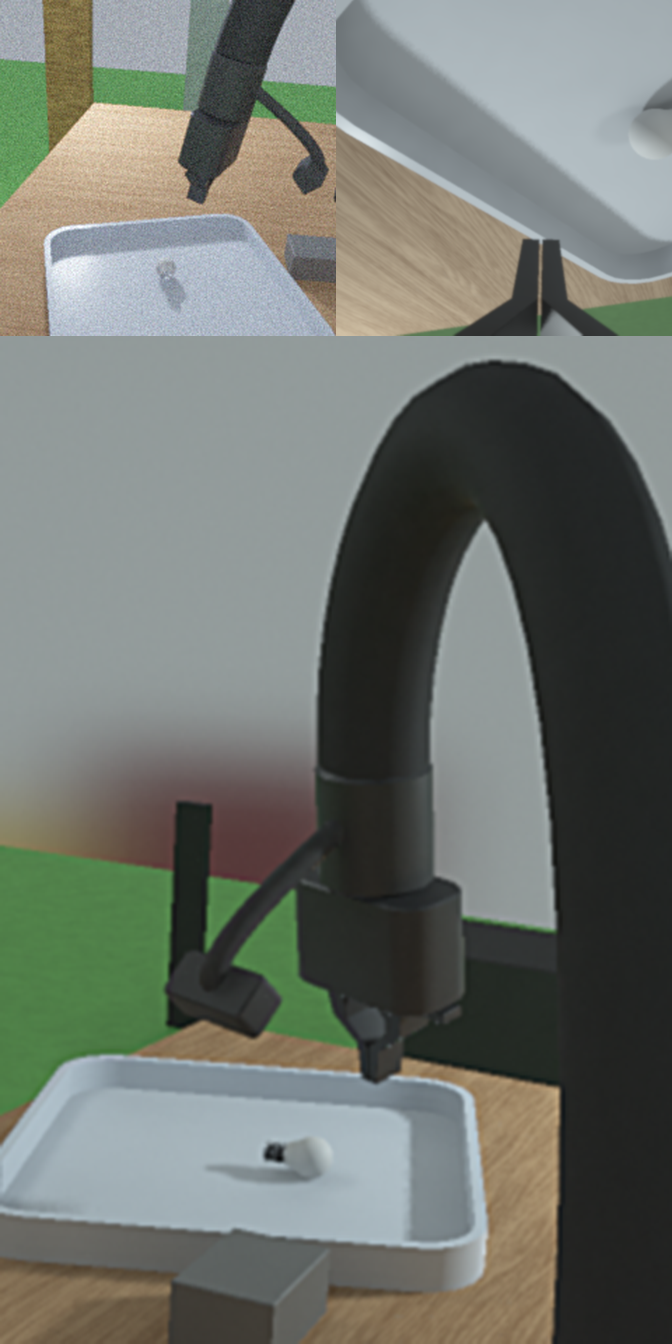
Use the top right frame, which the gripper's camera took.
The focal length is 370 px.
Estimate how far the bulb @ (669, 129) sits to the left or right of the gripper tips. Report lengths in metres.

0.060 metres to the right

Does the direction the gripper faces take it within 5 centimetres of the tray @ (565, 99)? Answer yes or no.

Yes

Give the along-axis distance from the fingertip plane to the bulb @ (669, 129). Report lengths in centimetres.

6.6 centimetres

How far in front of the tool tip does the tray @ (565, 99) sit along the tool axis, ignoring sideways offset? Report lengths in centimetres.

8.3 centimetres

